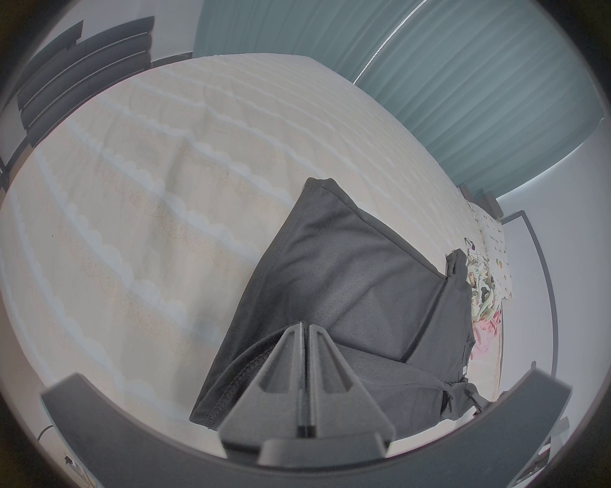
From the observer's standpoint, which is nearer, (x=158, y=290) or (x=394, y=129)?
(x=158, y=290)

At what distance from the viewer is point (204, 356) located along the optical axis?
0.103 meters

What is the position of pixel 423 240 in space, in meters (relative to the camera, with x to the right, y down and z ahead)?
(0.262, -0.008, 0.317)

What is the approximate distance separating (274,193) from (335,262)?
0.347 feet

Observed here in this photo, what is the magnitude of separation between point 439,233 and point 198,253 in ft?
1.780

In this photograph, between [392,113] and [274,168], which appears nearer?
[274,168]

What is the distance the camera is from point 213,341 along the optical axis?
0.111 m

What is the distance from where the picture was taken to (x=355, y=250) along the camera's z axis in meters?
0.197

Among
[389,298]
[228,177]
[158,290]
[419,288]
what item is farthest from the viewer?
[419,288]

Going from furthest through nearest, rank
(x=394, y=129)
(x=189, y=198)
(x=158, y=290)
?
(x=394, y=129), (x=189, y=198), (x=158, y=290)

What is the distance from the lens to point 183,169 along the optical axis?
14.5 centimetres

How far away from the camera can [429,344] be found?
20.4cm

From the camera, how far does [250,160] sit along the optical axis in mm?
188

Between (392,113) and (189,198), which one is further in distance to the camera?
(392,113)

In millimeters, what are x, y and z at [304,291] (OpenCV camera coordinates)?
(-1, 44, 152)

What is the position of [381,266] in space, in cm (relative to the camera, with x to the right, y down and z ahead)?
(10.3, 3.0, 21.0)

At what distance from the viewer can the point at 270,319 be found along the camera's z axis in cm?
13.2

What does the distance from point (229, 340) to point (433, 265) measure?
15.66 inches

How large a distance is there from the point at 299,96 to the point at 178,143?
334 millimetres

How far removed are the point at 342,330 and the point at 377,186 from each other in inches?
10.65

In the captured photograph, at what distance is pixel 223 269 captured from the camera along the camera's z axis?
0.135m

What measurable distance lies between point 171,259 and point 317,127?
13.06 inches

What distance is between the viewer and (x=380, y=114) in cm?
61.8
